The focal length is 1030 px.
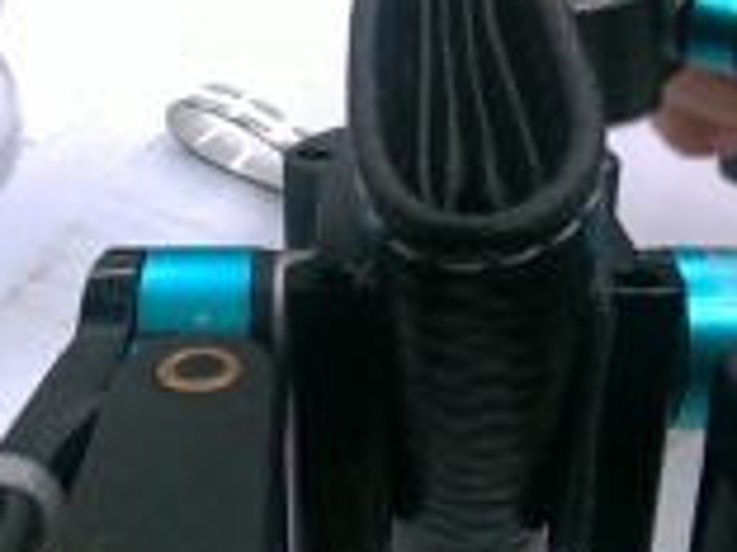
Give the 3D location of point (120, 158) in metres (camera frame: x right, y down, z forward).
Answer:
(-0.079, -0.038, 0.325)

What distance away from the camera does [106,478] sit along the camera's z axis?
0.064 meters

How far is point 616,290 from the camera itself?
0.270ft

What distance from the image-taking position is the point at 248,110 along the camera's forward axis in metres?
0.324

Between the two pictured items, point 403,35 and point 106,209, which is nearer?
point 403,35

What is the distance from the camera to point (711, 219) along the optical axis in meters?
0.371

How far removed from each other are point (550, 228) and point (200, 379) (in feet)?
0.090

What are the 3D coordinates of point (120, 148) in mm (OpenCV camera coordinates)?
(-81, -42, 330)

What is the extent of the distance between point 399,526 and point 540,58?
0.042m

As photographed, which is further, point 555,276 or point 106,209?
point 106,209

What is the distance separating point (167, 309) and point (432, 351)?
0.96 inches

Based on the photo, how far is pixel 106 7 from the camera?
1.343 feet

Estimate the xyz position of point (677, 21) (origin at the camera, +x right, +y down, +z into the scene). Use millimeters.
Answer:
(55, -45, 179)

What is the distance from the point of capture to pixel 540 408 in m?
0.083

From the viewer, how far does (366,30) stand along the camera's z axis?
8.0 centimetres

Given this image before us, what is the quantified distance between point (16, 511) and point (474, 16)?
0.049 m

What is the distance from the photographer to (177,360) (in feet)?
0.251

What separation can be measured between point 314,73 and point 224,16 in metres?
0.054

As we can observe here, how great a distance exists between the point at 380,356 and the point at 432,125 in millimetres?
19

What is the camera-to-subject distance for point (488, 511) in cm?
8.8
